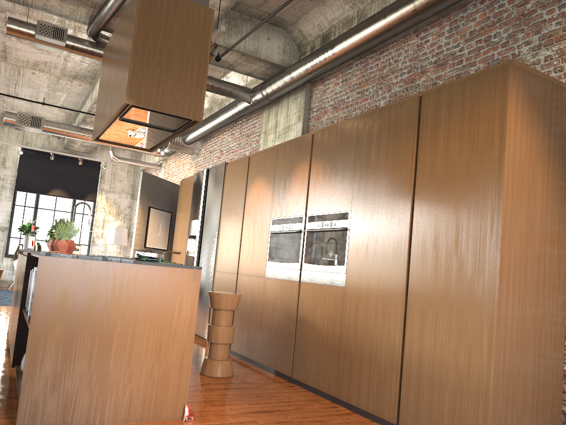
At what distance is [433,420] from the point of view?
12.7ft

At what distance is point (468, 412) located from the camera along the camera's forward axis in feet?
11.8

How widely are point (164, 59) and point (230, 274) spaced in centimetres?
405

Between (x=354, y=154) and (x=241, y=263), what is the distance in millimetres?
2792

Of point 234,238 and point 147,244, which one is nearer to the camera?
point 234,238

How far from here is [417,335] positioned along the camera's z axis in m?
4.12

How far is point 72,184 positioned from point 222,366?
12.9 metres

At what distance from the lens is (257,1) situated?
24.1ft

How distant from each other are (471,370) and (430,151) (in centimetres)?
184

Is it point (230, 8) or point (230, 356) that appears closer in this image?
point (230, 8)

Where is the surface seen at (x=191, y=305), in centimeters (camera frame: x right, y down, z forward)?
(-77, 65, 410)

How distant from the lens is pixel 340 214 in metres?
5.29

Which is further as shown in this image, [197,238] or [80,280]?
[197,238]

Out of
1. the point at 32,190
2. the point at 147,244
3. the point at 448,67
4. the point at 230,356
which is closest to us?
the point at 448,67

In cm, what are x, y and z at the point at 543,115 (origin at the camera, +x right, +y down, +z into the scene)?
(205, -88, 386)

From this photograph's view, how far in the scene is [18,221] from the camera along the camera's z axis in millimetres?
15728

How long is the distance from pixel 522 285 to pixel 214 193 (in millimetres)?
5797

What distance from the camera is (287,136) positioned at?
8.22m

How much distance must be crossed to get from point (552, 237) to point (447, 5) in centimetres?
272

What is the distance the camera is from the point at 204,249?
28.3ft

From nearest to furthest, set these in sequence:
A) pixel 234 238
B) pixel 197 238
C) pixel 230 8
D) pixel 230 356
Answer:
1. pixel 230 8
2. pixel 230 356
3. pixel 234 238
4. pixel 197 238

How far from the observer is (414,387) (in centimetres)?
408

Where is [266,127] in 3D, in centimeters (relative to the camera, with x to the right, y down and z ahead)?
(-30, -185, 895)
